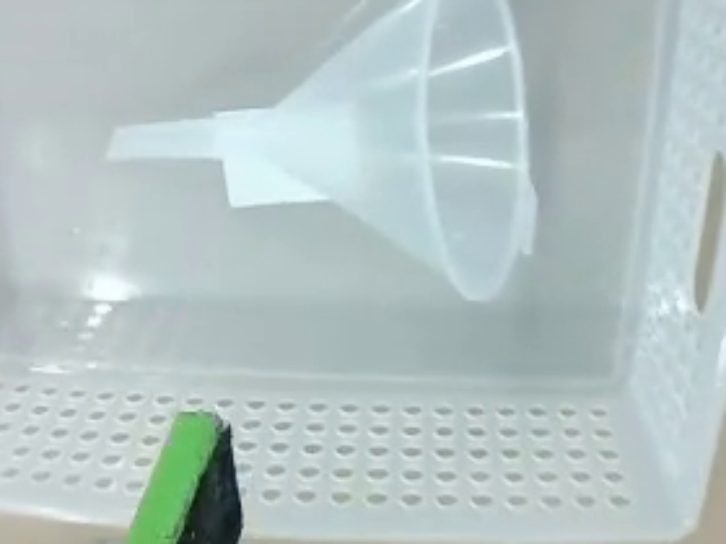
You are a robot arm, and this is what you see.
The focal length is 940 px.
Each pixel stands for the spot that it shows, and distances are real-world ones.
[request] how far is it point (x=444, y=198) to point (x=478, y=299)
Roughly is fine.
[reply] 0.04 metres.
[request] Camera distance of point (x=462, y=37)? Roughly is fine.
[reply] 0.30 metres.
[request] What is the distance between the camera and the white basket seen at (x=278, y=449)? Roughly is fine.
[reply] 0.34 metres.
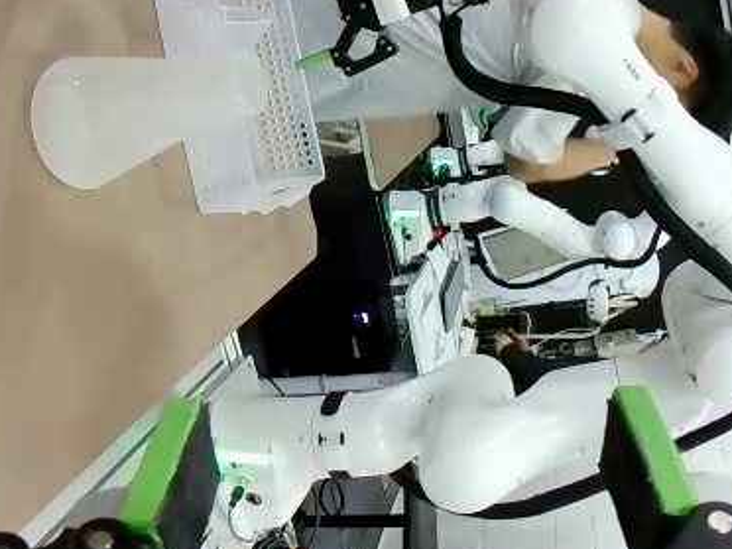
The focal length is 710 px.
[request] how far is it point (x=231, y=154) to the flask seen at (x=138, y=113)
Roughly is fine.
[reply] 0.21 metres.
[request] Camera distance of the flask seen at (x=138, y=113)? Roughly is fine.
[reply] 0.48 metres.
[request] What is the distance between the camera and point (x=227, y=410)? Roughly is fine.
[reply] 0.91 metres.
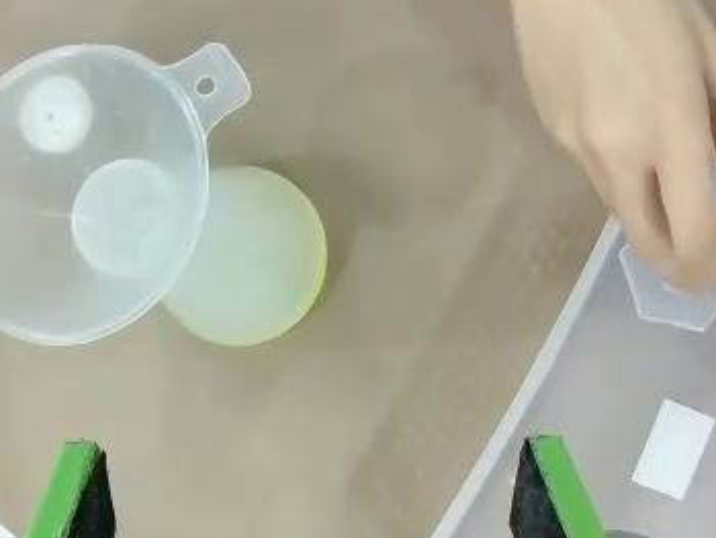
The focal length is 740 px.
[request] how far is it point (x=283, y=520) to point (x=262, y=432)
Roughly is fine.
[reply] 0.05 metres.
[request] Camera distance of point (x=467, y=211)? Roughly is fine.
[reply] 0.42 metres.
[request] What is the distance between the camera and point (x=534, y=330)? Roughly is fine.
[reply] 0.41 metres.
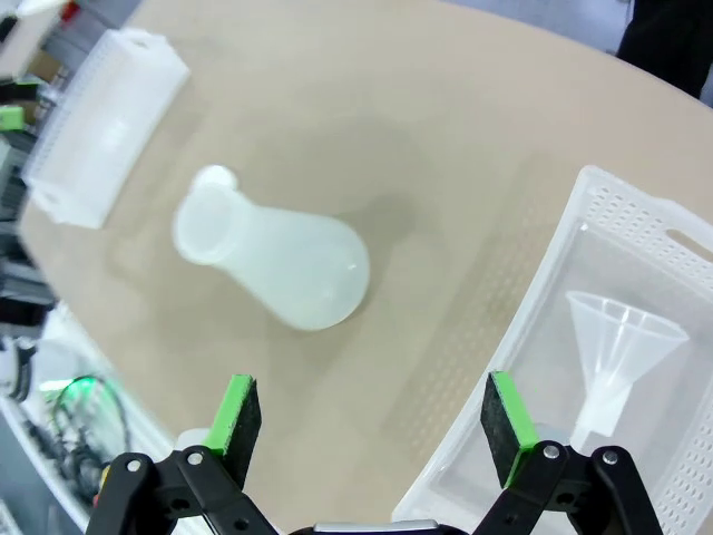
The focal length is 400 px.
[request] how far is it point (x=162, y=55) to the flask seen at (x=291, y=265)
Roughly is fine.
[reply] 0.40 metres.
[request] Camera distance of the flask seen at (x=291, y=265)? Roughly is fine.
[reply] 0.27 metres.
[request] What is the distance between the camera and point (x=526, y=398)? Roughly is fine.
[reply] 0.30 metres.
